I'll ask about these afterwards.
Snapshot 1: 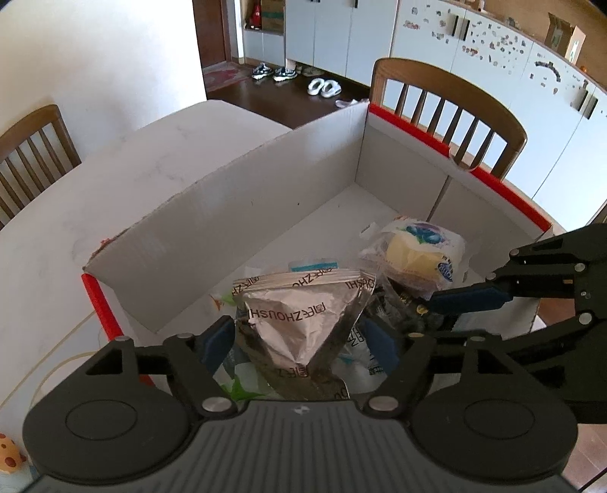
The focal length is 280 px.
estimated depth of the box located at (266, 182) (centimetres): 21.8
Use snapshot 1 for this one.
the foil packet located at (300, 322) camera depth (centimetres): 13.0
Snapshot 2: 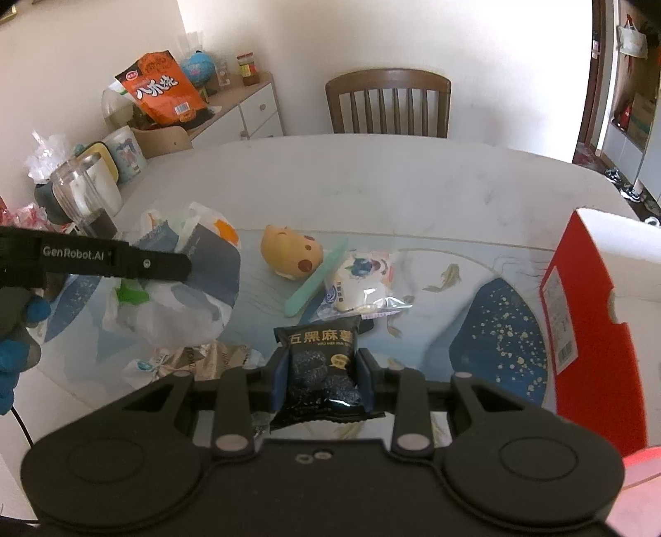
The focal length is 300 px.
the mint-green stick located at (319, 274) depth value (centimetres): 30.1
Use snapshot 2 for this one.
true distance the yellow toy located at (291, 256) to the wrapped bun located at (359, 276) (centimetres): 7.4
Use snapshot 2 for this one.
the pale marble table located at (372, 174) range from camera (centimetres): 46.1
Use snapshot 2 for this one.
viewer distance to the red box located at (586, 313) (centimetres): 17.6
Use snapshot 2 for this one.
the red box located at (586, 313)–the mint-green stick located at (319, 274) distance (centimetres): 24.8
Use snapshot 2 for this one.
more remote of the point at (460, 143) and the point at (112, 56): point at (112, 56)
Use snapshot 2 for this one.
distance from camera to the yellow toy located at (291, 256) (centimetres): 30.3
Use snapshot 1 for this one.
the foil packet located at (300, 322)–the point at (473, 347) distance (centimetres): 7.7
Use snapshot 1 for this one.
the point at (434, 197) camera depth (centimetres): 25.4
